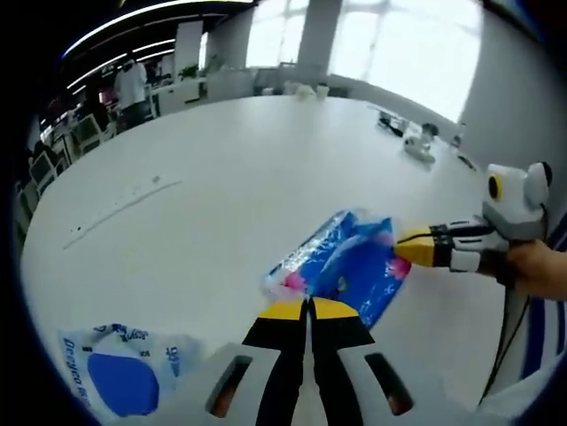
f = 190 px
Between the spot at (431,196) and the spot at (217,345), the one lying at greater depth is the spot at (431,196).
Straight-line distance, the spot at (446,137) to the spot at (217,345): 2.186 m.
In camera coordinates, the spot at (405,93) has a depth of 1.477 m.
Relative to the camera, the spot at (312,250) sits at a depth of 0.191 m.
